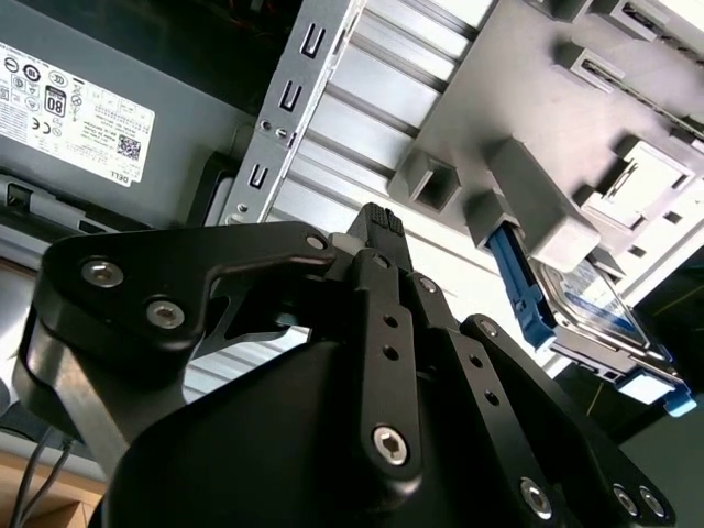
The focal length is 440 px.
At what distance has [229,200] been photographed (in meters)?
0.196

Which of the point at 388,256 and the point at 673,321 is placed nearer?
the point at 388,256

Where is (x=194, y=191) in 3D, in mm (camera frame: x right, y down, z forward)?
(-76, -34, 210)

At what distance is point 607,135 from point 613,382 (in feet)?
0.616

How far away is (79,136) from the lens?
0.198 m

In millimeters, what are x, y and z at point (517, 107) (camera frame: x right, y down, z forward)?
(126, -117, 328)

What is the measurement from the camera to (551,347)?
260 millimetres

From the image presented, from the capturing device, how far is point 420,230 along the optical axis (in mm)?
397

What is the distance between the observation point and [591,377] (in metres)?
1.593

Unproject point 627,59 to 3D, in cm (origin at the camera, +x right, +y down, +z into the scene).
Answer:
(19.6, -14.3, 30.4)

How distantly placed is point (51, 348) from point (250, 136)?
0.141 m

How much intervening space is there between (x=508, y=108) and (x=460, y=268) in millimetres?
153

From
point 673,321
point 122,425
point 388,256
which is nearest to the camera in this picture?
point 122,425

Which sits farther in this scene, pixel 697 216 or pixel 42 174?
pixel 697 216

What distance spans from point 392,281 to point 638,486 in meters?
0.069

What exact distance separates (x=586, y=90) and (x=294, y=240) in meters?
0.306

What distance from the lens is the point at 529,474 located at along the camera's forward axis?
0.070m

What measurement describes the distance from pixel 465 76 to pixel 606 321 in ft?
0.645

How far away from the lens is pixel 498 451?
71 millimetres

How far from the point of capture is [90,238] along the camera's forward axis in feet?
0.258

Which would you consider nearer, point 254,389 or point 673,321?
point 254,389

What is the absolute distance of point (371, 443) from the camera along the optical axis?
0.206 ft

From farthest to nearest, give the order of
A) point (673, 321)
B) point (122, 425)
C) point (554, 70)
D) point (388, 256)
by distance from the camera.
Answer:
1. point (673, 321)
2. point (554, 70)
3. point (388, 256)
4. point (122, 425)
